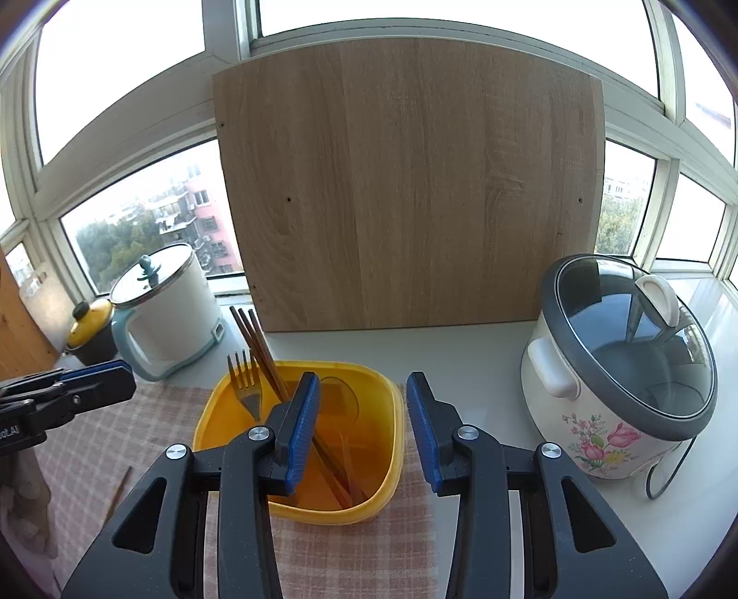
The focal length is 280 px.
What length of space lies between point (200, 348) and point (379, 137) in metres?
0.402

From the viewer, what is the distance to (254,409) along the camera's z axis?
219 millimetres

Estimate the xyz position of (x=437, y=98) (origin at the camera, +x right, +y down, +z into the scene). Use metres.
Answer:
(0.085, -0.244, 0.259)

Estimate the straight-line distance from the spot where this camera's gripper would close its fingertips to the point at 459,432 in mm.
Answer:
60

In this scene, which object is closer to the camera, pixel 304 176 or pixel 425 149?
pixel 425 149

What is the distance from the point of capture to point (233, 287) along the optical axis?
0.532 meters

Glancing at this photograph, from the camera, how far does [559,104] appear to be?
9.23 inches

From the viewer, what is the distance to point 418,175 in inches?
12.28

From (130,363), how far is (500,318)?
1.868 ft

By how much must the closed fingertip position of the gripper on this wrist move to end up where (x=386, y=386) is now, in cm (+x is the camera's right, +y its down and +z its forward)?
(1.4, 1.8, 6.0)

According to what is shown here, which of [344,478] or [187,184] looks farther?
[187,184]

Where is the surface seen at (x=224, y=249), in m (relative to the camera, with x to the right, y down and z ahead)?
(-0.281, -0.116, 0.517)

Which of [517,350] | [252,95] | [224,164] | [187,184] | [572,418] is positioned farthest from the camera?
[187,184]

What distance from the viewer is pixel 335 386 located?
22.2 centimetres

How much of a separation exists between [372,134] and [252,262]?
0.240 meters

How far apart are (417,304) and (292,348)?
0.197 m

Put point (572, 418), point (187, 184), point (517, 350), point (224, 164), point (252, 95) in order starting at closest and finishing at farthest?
point (572, 418)
point (252, 95)
point (224, 164)
point (517, 350)
point (187, 184)

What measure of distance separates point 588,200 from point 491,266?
7.64 inches

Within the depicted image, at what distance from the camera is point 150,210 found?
1.466 ft

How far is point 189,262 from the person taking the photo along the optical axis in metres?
0.366

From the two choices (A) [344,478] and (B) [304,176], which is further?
(B) [304,176]

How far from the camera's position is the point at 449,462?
0.070m

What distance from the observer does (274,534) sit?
0.210 m

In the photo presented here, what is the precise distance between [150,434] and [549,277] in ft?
1.825

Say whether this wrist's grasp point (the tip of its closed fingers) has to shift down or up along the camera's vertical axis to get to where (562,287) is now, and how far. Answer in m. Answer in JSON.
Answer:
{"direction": "up", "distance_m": 0.056}

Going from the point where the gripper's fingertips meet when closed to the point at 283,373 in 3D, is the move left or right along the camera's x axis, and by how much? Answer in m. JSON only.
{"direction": "left", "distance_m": 0.065}

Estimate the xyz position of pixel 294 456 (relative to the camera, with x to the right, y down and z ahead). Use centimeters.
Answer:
(-2.0, 4.3, 7.2)
